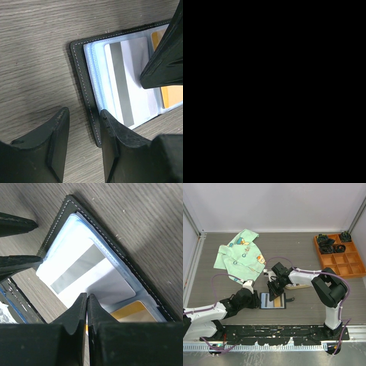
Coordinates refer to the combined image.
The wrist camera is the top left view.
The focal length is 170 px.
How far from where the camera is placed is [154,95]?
18.0 cm

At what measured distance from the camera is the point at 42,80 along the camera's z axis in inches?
5.46

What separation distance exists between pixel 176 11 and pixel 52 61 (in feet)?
0.347

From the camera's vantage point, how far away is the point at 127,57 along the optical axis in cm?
16.0

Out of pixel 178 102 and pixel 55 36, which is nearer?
pixel 55 36

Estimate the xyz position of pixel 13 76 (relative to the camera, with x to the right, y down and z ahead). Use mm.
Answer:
(-63, -12, 129)

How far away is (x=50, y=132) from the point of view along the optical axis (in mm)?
88

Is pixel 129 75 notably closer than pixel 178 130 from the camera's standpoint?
Yes

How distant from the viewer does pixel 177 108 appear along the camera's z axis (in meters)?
0.211

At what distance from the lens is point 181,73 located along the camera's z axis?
14.3cm

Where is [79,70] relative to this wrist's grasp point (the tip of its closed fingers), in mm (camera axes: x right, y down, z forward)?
(-3, -37, -6)

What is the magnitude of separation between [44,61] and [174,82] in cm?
11.7

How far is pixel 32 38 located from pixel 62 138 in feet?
0.274

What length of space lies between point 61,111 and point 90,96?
32mm

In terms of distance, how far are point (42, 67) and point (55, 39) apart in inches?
1.03

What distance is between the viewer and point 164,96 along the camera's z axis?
0.603 ft

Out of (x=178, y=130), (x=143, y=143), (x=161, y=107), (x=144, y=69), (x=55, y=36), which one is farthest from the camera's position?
(x=178, y=130)

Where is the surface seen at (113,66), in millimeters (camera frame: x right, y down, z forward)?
(20, -23, 154)

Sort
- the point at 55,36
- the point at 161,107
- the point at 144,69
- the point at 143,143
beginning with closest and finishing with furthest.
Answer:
the point at 143,143 → the point at 55,36 → the point at 144,69 → the point at 161,107

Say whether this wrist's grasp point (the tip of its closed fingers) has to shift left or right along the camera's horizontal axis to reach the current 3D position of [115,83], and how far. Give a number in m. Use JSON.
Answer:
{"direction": "right", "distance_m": 0.029}

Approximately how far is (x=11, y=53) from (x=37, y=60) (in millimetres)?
20

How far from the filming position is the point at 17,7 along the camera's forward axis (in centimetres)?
12.5

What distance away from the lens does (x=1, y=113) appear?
5.06 inches

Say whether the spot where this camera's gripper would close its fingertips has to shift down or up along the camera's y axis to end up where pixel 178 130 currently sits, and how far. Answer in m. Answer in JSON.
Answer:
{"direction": "down", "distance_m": 0.032}

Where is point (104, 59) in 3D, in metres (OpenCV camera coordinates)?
(0.012, -0.029, 0.150)

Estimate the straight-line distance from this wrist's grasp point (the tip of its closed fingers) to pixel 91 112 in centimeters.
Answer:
0.8

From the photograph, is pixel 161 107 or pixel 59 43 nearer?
pixel 59 43
